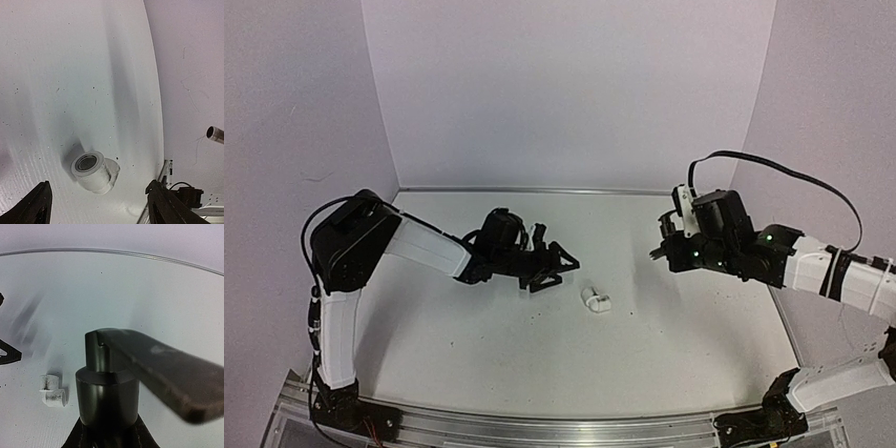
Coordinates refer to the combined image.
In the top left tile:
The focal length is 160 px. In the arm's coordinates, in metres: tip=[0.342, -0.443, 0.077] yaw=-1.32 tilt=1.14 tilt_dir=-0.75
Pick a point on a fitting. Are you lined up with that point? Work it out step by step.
Fitting: pixel (92, 170)
Where the gripper would land if lowered vertically: (35, 169)
Offset right in the image ≈ 0.043 m
Offset up in the image ≈ -0.005 m
Image right, in the arm's axes = (cos(yaw), sin(yaw)) = (cos(-1.32), sin(-1.32)) = (0.248, -0.969)
Image up, in the arm's axes = (-sin(yaw), cos(yaw)) = (0.969, 0.248)
Move = offset right × image right + offset up × image up = 0.043 × (0.248, -0.969) + (-0.005) × (0.969, 0.248) = (0.006, -0.043) m
New position = tip + move = (0.342, -0.443) + (0.006, -0.043) = (0.348, -0.486) m
Length of the move = √(0.006² + (-0.043)²) = 0.043 m
Lined up (within 0.02 m)? 0.043 ≥ 0.02, so no
